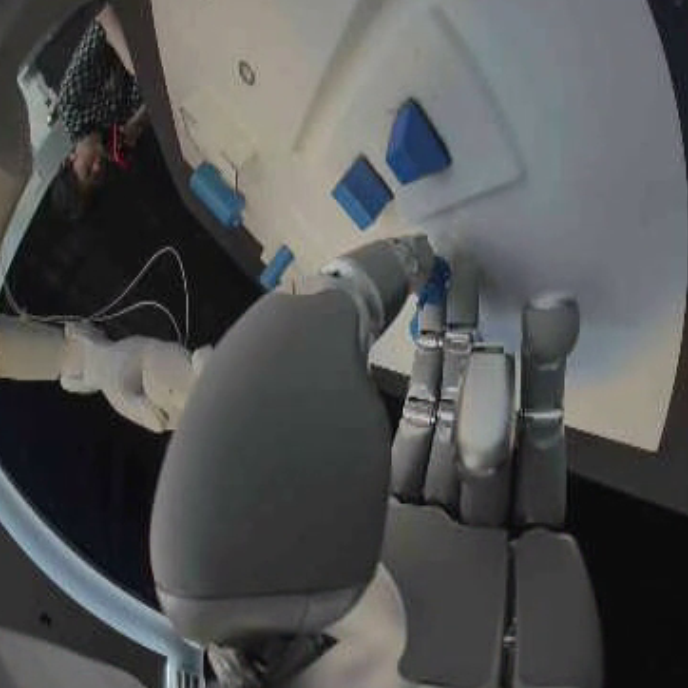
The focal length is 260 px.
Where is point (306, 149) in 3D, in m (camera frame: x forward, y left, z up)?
(0.130, 0.022, 0.087)

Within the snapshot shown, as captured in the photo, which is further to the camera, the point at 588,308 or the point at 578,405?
the point at 578,405

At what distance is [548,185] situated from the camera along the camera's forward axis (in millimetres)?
61

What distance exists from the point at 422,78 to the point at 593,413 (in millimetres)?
175

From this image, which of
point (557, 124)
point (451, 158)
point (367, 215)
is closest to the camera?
point (557, 124)

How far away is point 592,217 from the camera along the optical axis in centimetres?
5.5

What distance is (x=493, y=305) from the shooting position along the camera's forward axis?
0.122m

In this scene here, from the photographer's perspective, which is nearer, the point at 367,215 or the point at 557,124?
the point at 557,124

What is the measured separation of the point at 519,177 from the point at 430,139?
0.032 meters

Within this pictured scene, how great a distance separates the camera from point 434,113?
6.8 cm

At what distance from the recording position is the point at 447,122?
68 mm

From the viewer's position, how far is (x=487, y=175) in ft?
0.235

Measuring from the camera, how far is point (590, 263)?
0.065m

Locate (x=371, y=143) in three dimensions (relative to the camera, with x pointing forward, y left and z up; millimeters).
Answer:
(96, -10, 67)

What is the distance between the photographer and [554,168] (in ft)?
0.183

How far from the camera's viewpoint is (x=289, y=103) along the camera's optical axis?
0.360 ft

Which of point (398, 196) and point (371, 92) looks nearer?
point (371, 92)

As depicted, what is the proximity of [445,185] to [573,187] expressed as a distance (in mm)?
46

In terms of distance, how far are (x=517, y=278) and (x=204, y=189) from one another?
0.285 meters

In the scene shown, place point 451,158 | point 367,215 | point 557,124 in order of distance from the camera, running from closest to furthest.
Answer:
1. point 557,124
2. point 451,158
3. point 367,215

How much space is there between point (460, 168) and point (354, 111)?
4.7 cm

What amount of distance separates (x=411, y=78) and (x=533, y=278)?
8.0 cm

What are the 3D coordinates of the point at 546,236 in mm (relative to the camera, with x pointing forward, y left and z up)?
(74, -74, 33)
